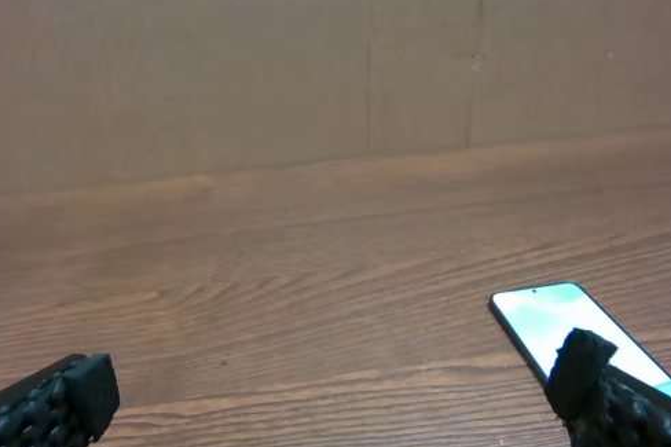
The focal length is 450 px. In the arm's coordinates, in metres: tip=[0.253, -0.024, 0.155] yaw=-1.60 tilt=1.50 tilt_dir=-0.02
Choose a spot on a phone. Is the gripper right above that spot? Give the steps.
Phone: pixel (553, 322)
Spot straight below the gripper: below the picture
Error right in the picture ≈ 0.167 m
Error up in the picture ≈ 0.180 m
Picture right, in the arm's axes = (cos(yaw), sin(yaw)) = (cos(-1.60), sin(-1.60)) = (-0.029, -1.000)
Picture up, in the arm's axes = (-sin(yaw), cos(yaw)) = (1.000, -0.029)
Move = error right × picture right + error up × picture up = 0.167 × (-0.029, -1.000) + 0.180 × (1.000, -0.029) = (0.175, -0.172) m
New position = tip + move = (0.253, -0.024) + (0.175, -0.172) = (0.428, -0.196) m
Distance to move = √(0.175² + (-0.172)²) = 0.245 m
Lined up (within 0.02 m)? 0.245 ≥ 0.02, so no
